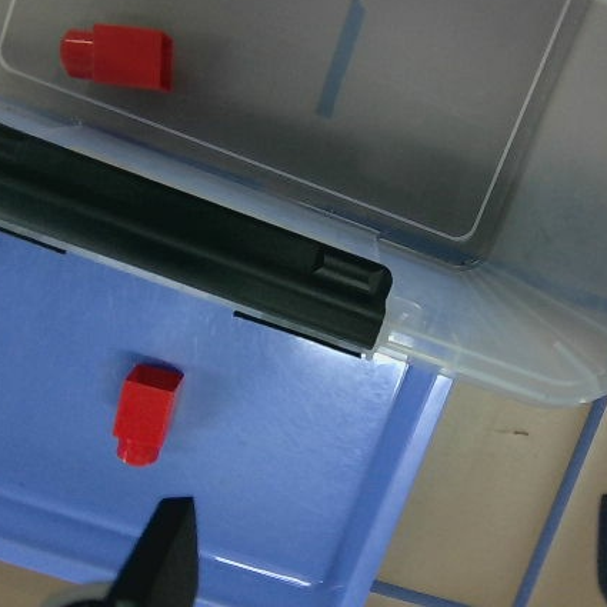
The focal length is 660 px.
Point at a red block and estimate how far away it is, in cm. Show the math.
Location: (114, 56)
Edges: (113, 85), (120, 25)
Apparent size = sqrt((120 - 113)^2 + (85 - 25)^2) = 60 px
Physical size: about 3.2 cm
Distance = focal length * physical size / apparent size = 660 * 3.2 / 60 = 35.2 cm
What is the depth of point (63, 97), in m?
0.396
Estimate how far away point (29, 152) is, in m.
0.244
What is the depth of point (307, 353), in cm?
43.4
